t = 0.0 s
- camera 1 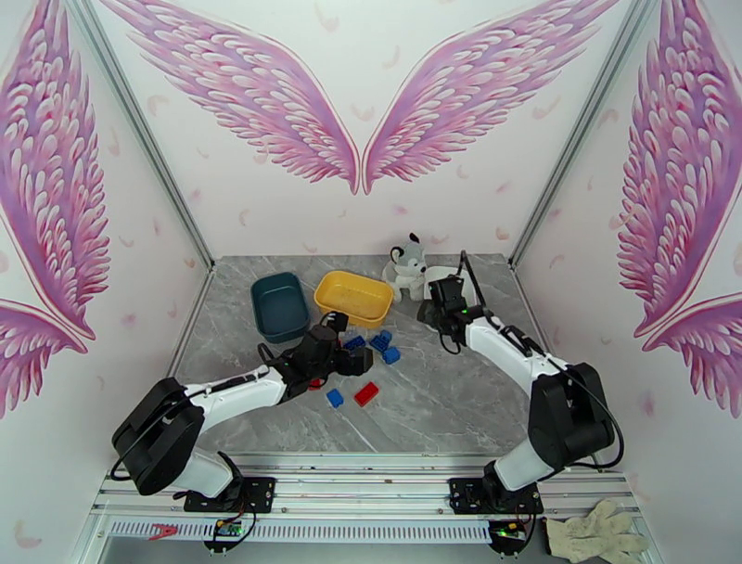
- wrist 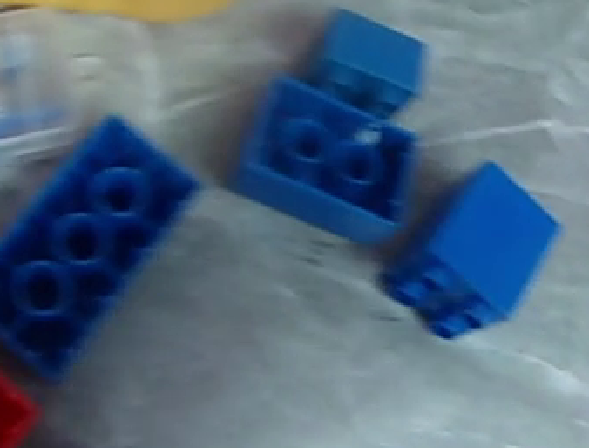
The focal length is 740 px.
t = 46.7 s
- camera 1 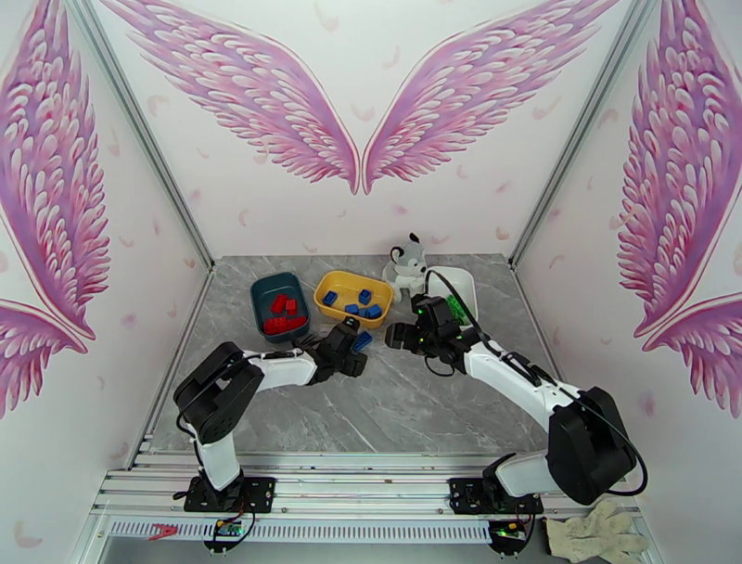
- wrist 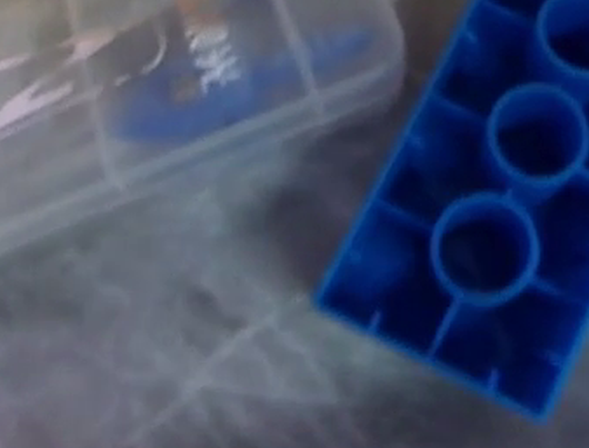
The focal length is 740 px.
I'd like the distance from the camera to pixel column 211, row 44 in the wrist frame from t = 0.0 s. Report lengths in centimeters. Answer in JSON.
{"estimate_cm": 23.1}
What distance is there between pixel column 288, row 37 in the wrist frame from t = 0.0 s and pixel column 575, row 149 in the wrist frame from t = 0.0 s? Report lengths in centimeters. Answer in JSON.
{"estimate_cm": 12.1}
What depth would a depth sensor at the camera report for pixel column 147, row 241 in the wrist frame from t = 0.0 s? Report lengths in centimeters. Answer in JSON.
{"estimate_cm": 18.5}
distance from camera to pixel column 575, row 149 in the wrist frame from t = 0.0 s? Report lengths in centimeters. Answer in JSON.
{"estimate_cm": 27.1}
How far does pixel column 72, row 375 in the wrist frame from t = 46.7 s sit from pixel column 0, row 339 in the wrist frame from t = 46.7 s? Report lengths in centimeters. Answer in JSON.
{"estimate_cm": 1.5}
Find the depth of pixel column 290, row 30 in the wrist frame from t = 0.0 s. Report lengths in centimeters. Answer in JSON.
{"estimate_cm": 24.2}
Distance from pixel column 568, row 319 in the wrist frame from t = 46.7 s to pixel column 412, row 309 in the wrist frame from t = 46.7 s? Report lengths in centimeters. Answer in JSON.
{"estimate_cm": 1.9}
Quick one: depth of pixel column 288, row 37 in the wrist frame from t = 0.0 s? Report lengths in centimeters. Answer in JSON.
{"estimate_cm": 24.1}
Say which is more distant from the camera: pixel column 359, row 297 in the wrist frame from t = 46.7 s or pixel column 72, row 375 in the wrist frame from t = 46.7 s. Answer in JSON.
{"estimate": "pixel column 72, row 375 in the wrist frame from t = 46.7 s"}
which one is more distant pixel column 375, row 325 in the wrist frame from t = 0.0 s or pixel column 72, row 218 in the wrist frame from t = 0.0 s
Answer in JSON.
{"estimate": "pixel column 375, row 325 in the wrist frame from t = 0.0 s"}
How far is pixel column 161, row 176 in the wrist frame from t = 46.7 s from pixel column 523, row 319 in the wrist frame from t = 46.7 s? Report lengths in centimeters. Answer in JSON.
{"estimate_cm": 5.4}
